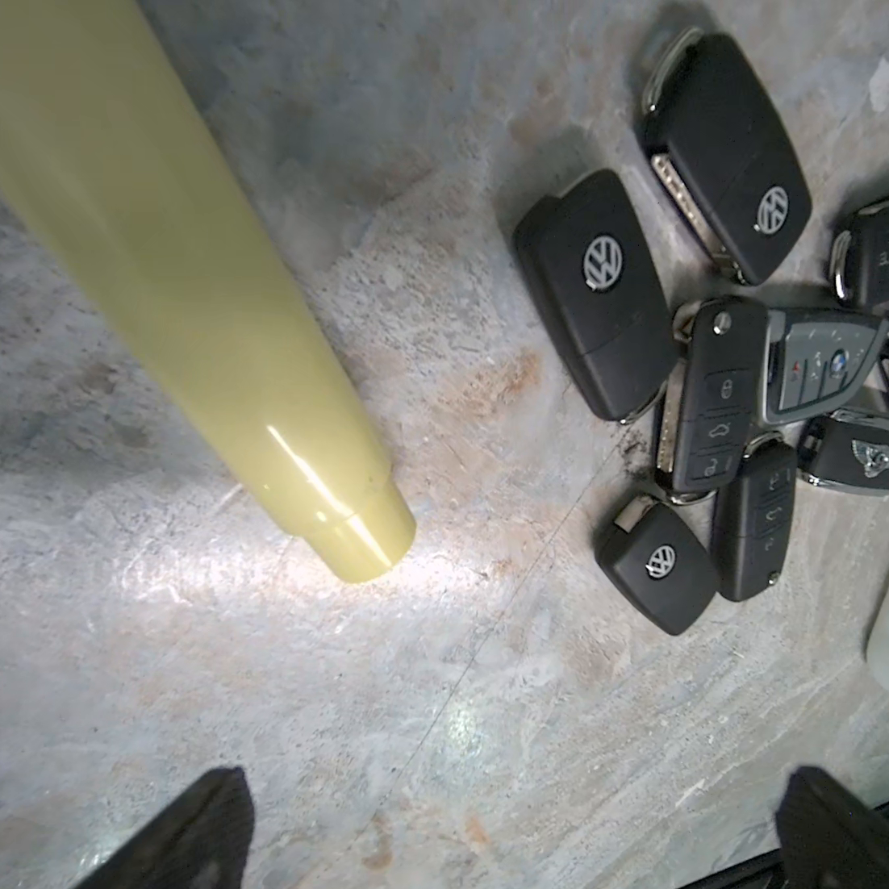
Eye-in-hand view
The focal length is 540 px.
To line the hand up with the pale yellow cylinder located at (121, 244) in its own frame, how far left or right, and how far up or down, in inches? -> 2.4 to the left; 3.2 up
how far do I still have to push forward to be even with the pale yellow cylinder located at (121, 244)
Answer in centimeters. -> 3.2
